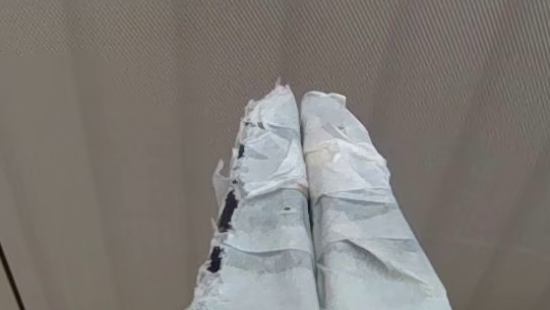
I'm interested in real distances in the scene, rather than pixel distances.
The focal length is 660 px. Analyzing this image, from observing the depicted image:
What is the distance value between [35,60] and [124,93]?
8.9 cm

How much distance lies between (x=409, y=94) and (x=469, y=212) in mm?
202

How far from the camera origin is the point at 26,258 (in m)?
0.80

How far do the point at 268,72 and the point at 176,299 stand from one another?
0.38m

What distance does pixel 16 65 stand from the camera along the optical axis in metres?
0.61

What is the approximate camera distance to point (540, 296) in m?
0.91

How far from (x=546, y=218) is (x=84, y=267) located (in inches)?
22.22

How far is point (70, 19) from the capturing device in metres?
0.58

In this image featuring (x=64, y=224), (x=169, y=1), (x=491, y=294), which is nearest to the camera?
(x=169, y=1)

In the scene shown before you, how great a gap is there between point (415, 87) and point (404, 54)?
0.04 meters

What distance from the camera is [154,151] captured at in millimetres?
695

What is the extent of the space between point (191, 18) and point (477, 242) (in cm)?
45.7

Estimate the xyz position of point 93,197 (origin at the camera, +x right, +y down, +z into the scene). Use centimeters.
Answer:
(-20.5, 4.8, 73.5)

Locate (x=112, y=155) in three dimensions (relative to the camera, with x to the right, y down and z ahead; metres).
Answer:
(-0.173, 0.000, 0.694)

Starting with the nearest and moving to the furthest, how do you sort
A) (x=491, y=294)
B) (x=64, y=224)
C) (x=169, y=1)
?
1. (x=169, y=1)
2. (x=64, y=224)
3. (x=491, y=294)

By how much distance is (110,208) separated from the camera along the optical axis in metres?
0.75

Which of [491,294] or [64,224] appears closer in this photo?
[64,224]

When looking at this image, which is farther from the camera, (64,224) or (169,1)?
(64,224)

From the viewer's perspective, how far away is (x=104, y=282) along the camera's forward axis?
840 millimetres

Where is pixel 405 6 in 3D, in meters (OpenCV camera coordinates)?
(0.115, -0.132, 0.594)

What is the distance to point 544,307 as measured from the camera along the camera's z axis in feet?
3.04

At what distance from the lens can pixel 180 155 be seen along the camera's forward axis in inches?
27.51

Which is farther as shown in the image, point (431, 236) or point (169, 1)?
point (431, 236)
